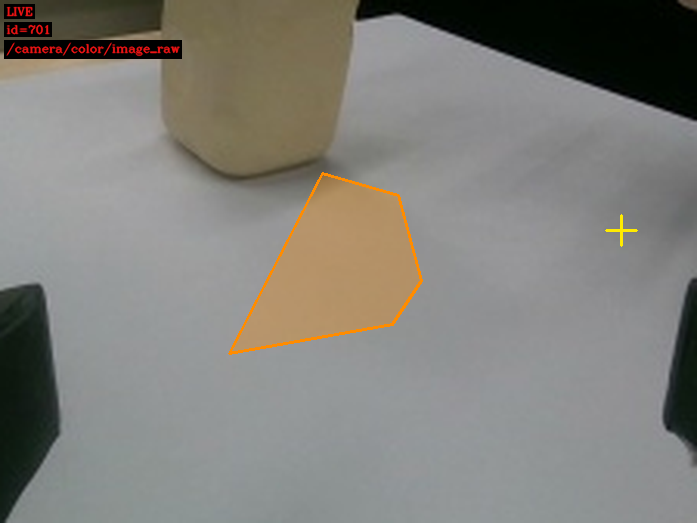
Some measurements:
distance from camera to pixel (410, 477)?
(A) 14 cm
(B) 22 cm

B

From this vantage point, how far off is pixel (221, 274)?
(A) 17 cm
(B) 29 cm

B

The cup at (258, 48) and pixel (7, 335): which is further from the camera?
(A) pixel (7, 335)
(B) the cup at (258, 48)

B

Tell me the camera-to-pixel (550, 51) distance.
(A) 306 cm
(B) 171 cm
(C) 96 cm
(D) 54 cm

C

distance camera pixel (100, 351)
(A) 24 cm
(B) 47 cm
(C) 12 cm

A

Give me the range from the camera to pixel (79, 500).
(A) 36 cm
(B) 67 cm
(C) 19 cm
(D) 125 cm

C

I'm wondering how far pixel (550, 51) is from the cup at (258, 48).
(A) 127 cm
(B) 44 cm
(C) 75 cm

C

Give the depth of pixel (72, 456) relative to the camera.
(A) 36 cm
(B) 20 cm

B

